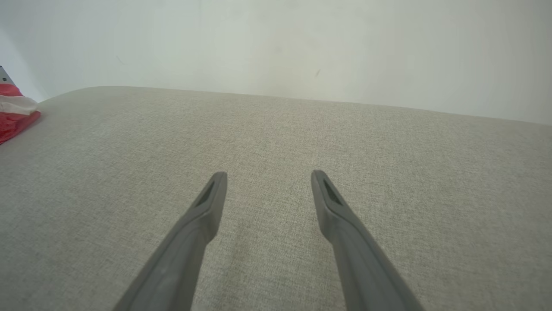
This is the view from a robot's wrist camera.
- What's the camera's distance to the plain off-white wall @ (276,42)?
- 44.3 centimetres
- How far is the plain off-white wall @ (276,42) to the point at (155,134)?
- 33.4 centimetres
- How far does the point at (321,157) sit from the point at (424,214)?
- 9.2 centimetres
